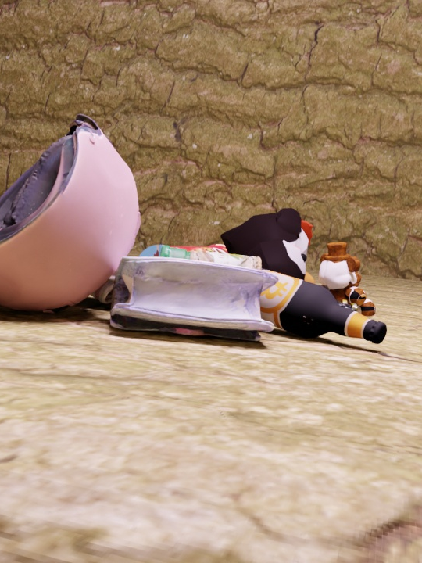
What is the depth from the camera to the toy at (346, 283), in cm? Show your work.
Opposite edges: (340, 241), (364, 315)
Actual span parallel to the image plane ≈ 11.3 cm
Apparent span = √((364 − 340)² + (315 − 241)²) = 78 px
Focal length ≈ 720 px
Distance from the camera = focal length × actual span / apparent span = 720 × 11.3 / 78 = 104.3 cm
